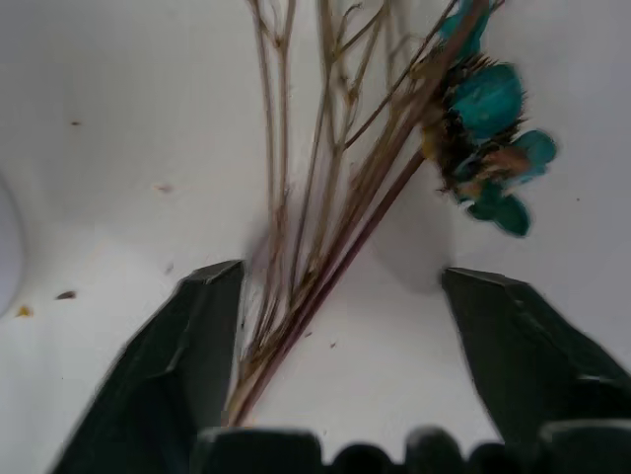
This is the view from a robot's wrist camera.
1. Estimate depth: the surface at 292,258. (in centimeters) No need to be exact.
11 centimeters
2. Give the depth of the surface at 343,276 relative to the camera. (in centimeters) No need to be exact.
11 centimeters
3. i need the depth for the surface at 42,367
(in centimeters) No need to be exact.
12 centimeters
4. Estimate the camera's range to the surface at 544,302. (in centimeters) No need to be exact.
7 centimeters
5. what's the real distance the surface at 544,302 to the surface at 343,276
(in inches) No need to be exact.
2 inches
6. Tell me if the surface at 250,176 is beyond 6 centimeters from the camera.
yep
